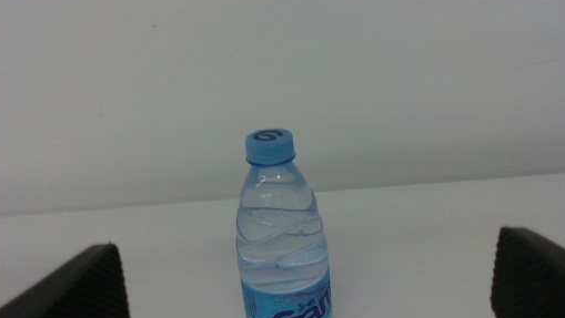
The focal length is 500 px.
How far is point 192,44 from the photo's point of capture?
581 mm

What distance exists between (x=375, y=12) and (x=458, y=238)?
26.6 centimetres

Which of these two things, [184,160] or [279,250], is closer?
[279,250]

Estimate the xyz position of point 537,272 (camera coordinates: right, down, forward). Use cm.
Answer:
(5.0, 2.2, 9.9)

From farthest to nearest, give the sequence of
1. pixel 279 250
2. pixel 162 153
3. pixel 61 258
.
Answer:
1. pixel 162 153
2. pixel 61 258
3. pixel 279 250

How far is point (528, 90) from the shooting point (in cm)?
61.0

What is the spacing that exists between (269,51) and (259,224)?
1.035ft

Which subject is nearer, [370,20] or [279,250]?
[279,250]

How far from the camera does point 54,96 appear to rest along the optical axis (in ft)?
1.969

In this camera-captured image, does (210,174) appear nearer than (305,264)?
No

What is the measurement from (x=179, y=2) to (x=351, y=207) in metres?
0.300

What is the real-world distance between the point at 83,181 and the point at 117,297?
1.874 feet

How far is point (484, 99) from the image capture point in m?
0.613

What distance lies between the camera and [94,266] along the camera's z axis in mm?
105

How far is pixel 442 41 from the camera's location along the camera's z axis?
58.4 cm

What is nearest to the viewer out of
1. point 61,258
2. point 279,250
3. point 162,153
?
point 279,250

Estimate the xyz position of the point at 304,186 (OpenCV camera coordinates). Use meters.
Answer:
(0.015, 0.018, 0.332)

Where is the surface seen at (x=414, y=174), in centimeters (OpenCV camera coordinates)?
(17.1, 2.0, 65.1)

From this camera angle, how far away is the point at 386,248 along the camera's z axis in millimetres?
481

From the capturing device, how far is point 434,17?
573 millimetres

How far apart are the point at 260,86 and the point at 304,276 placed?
0.319 meters

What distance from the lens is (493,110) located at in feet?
2.031

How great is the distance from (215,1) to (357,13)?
0.529 feet
